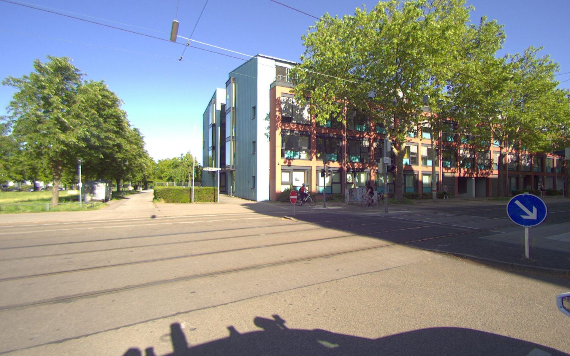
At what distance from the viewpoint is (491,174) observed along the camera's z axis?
139 ft

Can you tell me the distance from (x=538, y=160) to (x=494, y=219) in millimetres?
50683

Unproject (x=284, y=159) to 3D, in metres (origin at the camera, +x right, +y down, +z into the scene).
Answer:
(-0.25, -1.86, 26.85)

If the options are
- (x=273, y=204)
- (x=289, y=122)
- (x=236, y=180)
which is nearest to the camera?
(x=273, y=204)

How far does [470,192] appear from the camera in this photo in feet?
133

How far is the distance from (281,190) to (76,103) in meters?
15.5

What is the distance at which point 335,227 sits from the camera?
31.1 ft

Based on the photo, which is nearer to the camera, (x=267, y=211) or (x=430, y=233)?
(x=430, y=233)

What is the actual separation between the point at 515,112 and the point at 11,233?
1570 inches

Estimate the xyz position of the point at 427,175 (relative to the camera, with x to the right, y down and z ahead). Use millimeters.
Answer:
(17523, -593, 36356)

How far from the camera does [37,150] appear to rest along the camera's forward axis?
58.9 ft

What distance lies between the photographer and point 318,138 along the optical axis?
111 feet

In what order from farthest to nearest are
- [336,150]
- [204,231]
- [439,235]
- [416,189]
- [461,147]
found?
[461,147] > [416,189] > [336,150] > [204,231] > [439,235]

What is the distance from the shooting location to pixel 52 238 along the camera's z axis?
7.83 meters

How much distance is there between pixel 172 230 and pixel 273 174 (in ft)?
57.5

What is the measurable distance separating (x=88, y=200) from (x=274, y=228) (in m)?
18.1

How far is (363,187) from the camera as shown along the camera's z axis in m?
25.9

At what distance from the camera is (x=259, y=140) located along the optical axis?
27.3 m

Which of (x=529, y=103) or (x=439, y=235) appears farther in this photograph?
(x=529, y=103)

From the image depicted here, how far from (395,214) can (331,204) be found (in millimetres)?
9406

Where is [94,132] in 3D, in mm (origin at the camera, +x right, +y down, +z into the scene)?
(-12085, -2889, 18349)

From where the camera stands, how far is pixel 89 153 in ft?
64.8

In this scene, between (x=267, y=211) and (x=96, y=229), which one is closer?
(x=96, y=229)
